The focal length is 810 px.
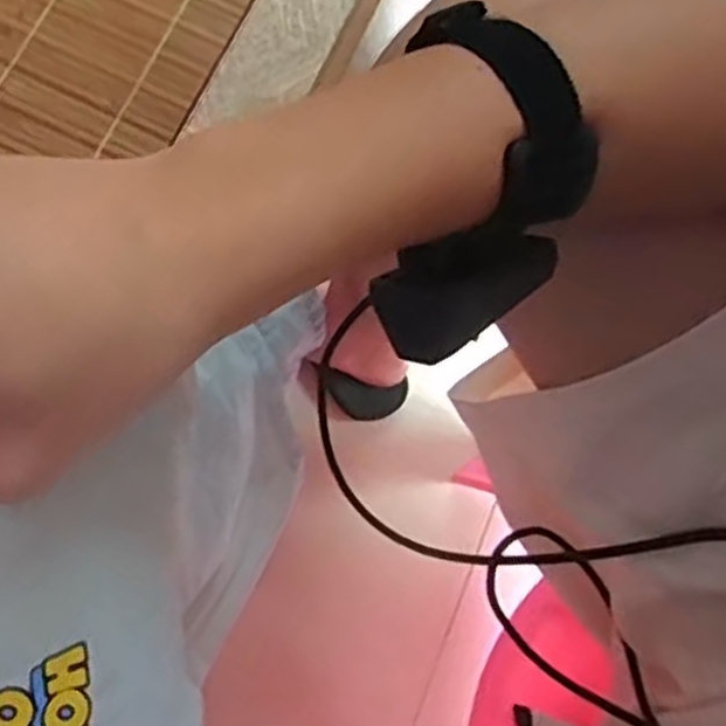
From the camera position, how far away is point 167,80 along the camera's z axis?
0.38 metres

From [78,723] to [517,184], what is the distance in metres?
0.21

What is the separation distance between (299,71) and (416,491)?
539mm

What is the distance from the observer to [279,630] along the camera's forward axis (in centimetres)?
80.4

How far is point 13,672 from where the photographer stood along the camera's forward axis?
0.779 feet

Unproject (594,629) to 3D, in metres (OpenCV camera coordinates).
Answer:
(0.134, 0.156, 0.567)

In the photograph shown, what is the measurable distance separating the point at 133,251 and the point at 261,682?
67.3 centimetres

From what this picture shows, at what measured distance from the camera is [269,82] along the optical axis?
0.39 metres

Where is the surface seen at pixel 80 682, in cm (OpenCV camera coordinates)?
(-8.7, 9.6, 25.5)

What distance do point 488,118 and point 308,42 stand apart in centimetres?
19.3

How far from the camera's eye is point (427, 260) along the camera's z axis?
0.920 ft

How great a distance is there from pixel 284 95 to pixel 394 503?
53.8 cm

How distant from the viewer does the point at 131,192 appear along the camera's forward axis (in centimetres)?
21.2

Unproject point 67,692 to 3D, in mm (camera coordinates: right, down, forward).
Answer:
(-90, 98, 252)

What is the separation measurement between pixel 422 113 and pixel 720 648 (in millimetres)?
321

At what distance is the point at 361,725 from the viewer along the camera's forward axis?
2.629 ft

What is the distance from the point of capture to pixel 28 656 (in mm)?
240

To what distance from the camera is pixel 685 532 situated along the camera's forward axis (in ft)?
1.39
